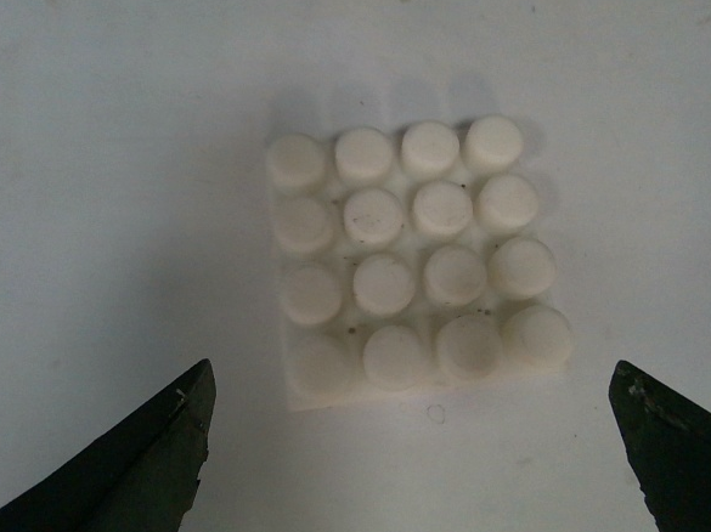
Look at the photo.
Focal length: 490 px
Input: Tell me the distance from the camera to pixel (351,124). No need to be exact. Spell it out.
Output: Two hundred fifty millimetres
Input: So how far away from us is pixel (108,361) in this picture? No need to be exact. Spell it out.
Output: Two hundred twelve millimetres
Input: At what distance from the camera does pixel (353,352) appear? No need to be exact. Spell it out.
Output: Two hundred seven millimetres
Input: What's the camera depth reading for pixel (490,334)? No need to be exact. Spell it out.
Output: Two hundred one millimetres
Input: I'm wondering how far pixel (108,361) is from pixel (490,334). No need to be exact. Spell it out.
Output: One hundred sixty-five millimetres
Input: How far is it from pixel (272,254) over to pixel (453,282)? No need to be exact. Spell it out.
Output: Eighty-four millimetres
Input: Give me the depth of pixel (453,282). No need to be exact. Spell it out.
Output: Two hundred thirteen millimetres
